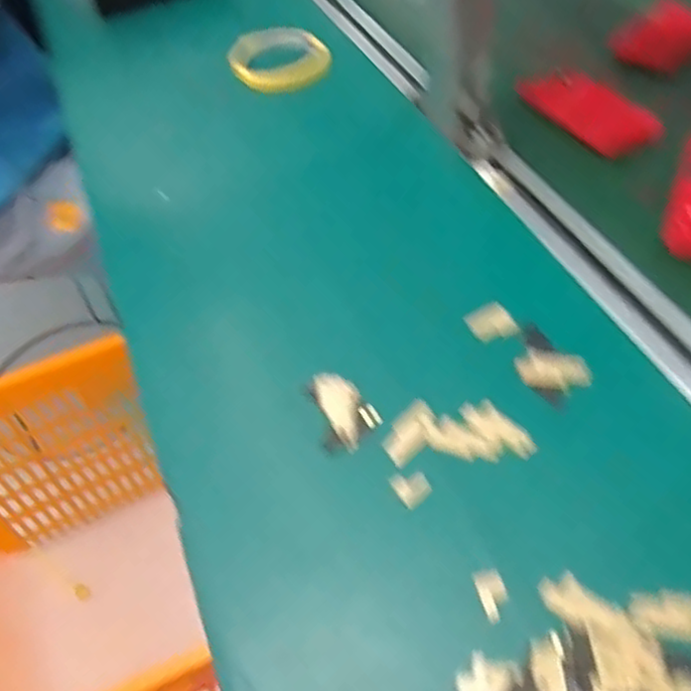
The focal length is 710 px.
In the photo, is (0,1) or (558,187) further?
(0,1)

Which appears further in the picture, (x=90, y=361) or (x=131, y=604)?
(x=131, y=604)

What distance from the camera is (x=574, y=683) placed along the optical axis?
0.324 meters

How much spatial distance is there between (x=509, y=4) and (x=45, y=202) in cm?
61.0

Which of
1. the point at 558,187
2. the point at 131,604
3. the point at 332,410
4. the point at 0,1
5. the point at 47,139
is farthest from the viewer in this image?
the point at 131,604

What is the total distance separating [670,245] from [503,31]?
247 millimetres

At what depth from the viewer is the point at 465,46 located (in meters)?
0.552

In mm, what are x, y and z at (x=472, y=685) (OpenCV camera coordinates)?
(59, 158, 329)

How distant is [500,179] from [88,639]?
91.2 cm

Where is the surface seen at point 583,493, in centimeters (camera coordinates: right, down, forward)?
(18.3, 11.4, 54.5)

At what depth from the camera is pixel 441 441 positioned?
0.420 m

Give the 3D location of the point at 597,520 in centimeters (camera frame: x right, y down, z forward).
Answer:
(19.1, 13.3, 53.8)

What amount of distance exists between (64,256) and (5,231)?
0.087 m

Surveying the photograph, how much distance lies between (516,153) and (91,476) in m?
0.840

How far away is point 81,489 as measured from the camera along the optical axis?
3.674 feet

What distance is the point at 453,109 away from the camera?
572mm

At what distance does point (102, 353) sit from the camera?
0.954m

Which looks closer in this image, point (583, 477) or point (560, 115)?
point (583, 477)

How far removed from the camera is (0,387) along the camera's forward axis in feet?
3.009

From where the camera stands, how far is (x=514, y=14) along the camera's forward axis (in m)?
0.616

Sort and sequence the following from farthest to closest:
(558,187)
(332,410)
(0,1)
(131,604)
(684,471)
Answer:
1. (131,604)
2. (0,1)
3. (558,187)
4. (684,471)
5. (332,410)

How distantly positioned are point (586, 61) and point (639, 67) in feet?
0.189

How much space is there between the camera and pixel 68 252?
97.5cm
